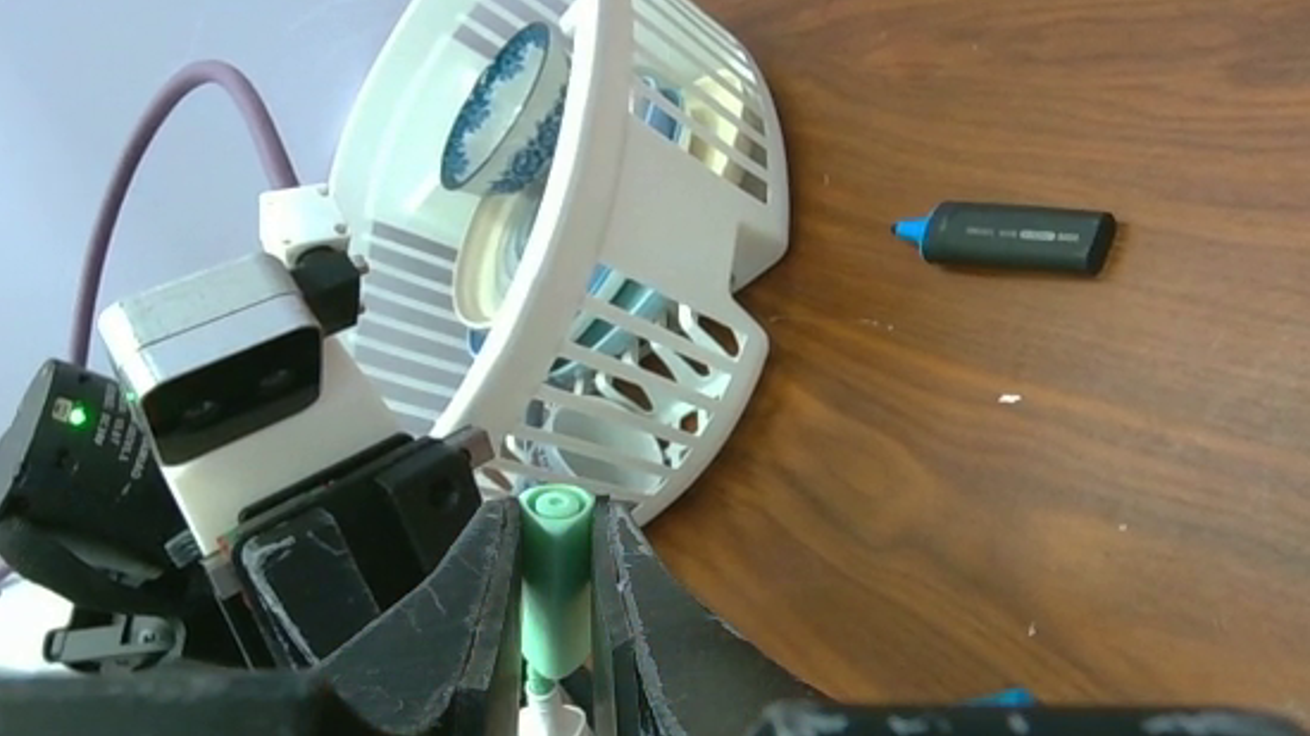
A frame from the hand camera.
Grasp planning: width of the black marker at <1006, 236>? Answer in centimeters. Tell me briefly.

Roughly 2.4cm.

